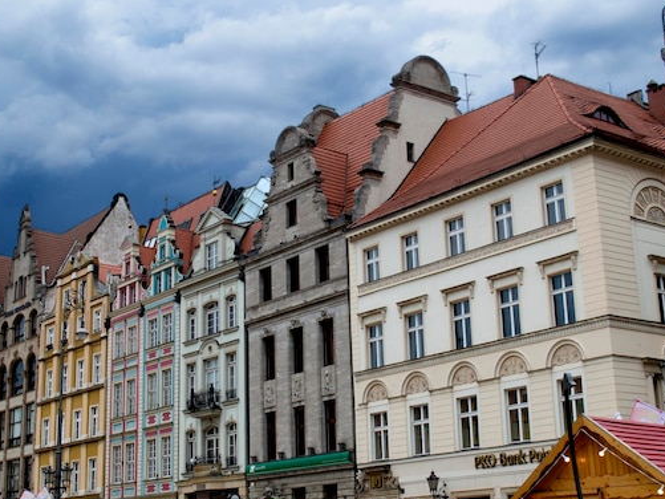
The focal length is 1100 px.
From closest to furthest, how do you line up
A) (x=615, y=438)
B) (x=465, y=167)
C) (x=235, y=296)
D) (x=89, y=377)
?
(x=615, y=438)
(x=465, y=167)
(x=235, y=296)
(x=89, y=377)

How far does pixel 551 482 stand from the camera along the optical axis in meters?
20.3

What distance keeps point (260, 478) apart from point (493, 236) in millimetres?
15316

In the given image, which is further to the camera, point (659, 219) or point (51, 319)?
point (51, 319)

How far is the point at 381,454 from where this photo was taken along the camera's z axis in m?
39.3

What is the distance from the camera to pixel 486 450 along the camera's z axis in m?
34.8

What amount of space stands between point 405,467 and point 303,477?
600 cm

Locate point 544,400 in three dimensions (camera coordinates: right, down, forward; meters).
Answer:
(6.38, 4.53, 33.16)

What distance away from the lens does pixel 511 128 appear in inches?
1532

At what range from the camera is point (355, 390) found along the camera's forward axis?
40530 mm

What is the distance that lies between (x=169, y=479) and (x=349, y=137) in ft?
57.9

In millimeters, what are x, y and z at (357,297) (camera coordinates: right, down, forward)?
(941, 1809, 41078)

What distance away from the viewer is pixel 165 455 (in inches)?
2009

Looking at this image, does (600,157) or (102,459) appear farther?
(102,459)

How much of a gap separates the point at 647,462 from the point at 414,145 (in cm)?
2817

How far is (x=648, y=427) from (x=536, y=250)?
14.6 meters

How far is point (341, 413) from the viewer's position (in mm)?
41018

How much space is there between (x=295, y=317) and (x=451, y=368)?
31.3ft

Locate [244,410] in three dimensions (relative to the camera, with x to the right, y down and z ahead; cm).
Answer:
(-369, 680, 4626)

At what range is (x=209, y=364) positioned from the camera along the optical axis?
49139mm

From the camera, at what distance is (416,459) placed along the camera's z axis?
37.4m

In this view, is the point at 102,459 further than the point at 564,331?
Yes

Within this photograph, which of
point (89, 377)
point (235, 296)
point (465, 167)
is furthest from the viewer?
point (89, 377)
